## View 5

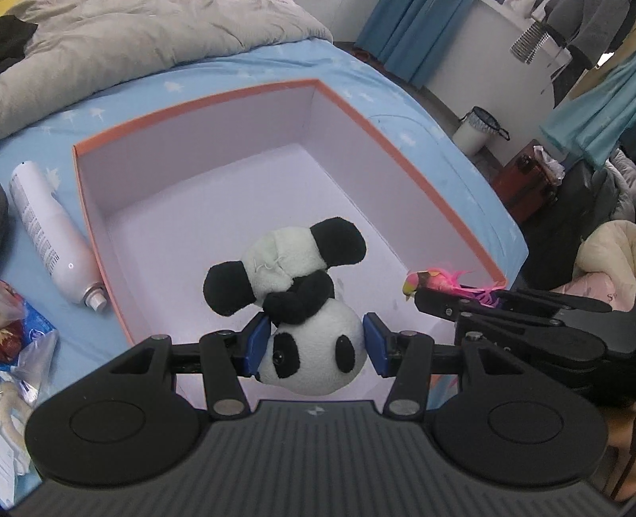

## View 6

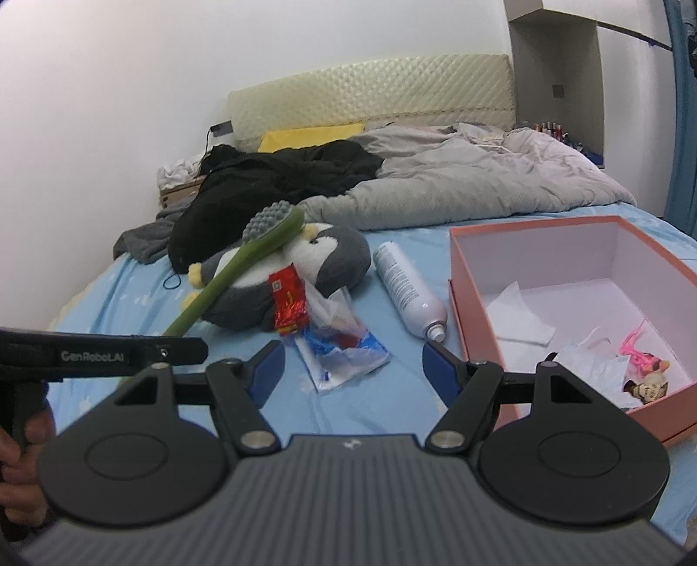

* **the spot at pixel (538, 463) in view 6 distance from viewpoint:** 44 mm.
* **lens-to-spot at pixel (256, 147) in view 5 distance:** 353 mm.
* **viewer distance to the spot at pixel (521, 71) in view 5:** 1325 mm.
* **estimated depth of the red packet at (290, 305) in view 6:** 459 mm.
